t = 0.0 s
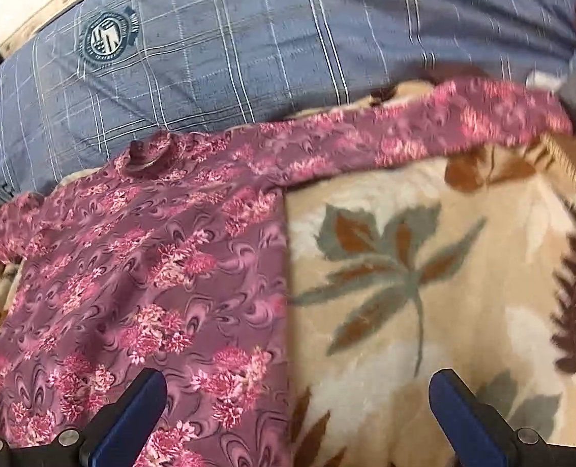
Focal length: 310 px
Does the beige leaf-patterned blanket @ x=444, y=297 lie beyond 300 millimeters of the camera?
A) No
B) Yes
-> A
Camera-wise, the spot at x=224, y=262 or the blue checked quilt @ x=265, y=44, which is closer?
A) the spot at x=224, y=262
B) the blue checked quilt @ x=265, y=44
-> A
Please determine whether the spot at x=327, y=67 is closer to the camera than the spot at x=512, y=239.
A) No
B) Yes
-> A
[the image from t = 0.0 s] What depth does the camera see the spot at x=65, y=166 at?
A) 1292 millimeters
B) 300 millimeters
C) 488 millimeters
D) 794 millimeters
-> C
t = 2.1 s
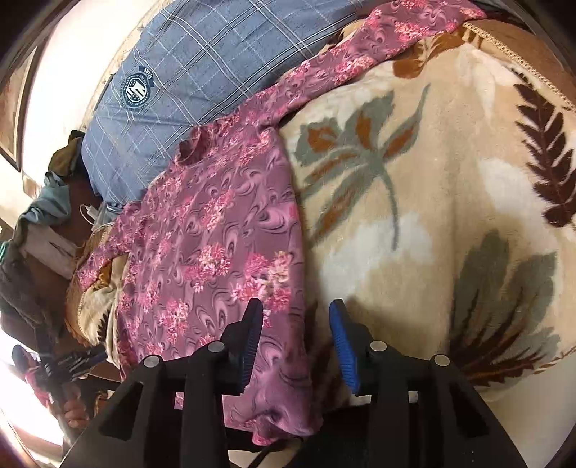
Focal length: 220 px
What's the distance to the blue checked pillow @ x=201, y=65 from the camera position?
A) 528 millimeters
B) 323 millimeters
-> B
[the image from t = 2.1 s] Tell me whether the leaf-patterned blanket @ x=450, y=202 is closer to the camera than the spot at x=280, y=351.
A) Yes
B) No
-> A
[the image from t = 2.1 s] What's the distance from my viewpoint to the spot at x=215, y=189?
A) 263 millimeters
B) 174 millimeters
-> A
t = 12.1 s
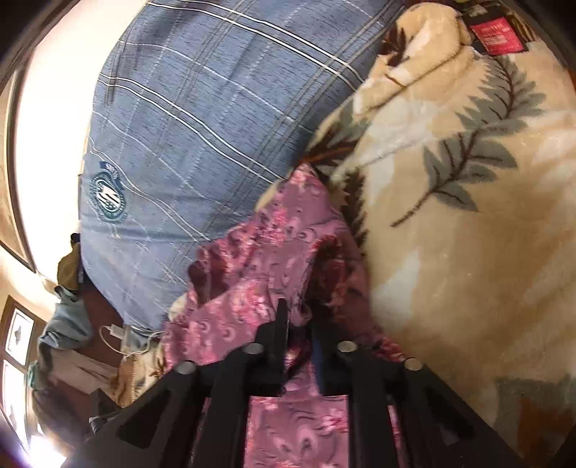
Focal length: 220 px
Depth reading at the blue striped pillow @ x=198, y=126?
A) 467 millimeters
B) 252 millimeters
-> B
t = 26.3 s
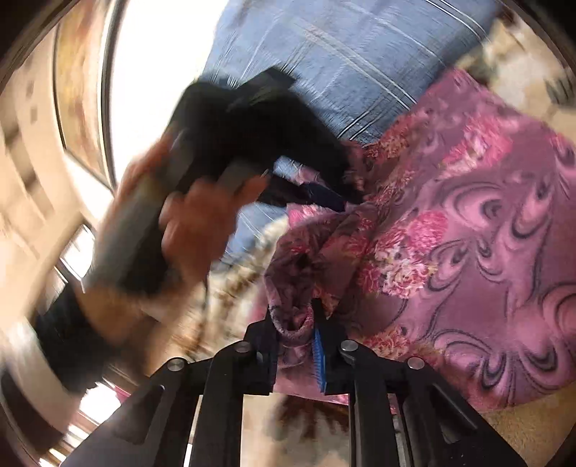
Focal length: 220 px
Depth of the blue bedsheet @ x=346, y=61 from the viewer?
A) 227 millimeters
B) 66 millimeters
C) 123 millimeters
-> A
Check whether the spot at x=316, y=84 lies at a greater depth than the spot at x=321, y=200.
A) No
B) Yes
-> B
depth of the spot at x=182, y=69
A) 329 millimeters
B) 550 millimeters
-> B
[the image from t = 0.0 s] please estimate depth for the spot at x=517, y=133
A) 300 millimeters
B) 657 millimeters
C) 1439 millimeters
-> A
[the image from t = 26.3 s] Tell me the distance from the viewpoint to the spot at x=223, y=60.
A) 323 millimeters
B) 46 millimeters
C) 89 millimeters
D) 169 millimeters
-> A
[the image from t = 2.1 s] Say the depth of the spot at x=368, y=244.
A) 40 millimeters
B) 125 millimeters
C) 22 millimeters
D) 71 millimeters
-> B
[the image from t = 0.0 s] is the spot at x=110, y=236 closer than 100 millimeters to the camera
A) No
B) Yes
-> A
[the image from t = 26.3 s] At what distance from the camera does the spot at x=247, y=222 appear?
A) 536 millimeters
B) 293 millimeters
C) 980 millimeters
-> A
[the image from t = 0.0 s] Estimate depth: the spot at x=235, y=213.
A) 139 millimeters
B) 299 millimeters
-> B
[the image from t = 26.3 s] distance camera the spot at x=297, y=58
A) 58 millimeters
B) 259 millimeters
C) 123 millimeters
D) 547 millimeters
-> B
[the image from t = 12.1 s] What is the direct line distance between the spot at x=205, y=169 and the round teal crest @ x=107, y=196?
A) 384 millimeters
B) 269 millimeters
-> B
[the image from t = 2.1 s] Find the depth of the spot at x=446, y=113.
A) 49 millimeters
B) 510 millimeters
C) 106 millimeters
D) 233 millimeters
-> C
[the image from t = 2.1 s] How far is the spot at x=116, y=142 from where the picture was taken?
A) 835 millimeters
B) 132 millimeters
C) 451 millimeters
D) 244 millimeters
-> C
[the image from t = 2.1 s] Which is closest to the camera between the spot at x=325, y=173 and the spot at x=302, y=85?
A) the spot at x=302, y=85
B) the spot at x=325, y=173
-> B
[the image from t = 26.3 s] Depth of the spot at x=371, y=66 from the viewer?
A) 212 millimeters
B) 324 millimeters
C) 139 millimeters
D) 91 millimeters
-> A
